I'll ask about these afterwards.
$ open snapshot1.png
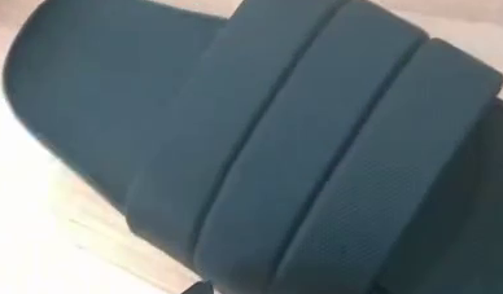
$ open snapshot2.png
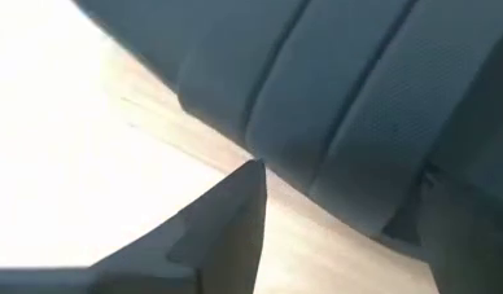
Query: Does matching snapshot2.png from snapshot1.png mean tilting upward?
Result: no
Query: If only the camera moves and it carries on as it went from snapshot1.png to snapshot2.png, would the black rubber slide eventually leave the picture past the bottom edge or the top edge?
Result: the top edge
